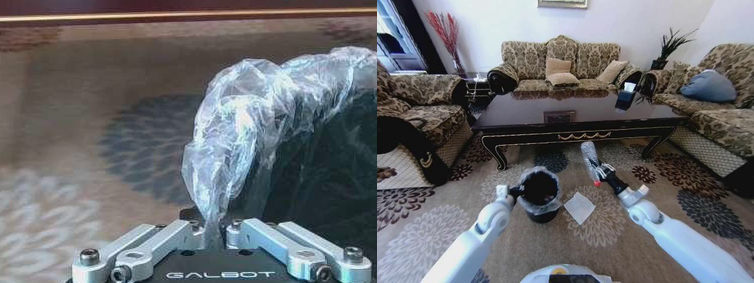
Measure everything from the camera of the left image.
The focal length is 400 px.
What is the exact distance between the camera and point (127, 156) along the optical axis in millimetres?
779

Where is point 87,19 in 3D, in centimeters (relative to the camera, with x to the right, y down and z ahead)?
(-13.3, -16.1, 51.4)

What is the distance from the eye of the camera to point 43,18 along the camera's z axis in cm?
49.5

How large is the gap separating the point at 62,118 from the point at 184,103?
280 mm

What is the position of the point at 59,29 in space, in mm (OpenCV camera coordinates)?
(-407, -353, 1229)

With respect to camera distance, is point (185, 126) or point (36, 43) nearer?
point (185, 126)

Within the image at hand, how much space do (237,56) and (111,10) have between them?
2.334 ft

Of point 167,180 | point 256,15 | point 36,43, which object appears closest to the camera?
point 256,15

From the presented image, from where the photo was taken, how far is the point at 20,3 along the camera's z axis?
0.476 m

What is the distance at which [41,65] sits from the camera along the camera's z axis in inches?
40.80

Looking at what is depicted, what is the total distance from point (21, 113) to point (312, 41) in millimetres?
934

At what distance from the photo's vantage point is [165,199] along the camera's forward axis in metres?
0.697

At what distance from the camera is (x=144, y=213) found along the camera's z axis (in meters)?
0.669

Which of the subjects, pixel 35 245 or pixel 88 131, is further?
pixel 88 131

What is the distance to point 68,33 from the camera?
121.3 centimetres

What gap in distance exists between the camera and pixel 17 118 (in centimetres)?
84.4

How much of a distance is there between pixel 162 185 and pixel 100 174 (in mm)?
115

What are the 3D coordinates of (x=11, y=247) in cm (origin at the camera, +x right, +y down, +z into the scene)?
(-26.5, 15.8, 59.4)

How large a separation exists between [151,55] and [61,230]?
64.7cm

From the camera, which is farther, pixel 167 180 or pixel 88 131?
pixel 88 131

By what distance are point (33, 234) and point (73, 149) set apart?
0.209 m

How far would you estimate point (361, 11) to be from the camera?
0.625 metres

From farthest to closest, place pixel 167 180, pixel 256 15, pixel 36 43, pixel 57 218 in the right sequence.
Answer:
pixel 36 43, pixel 167 180, pixel 57 218, pixel 256 15
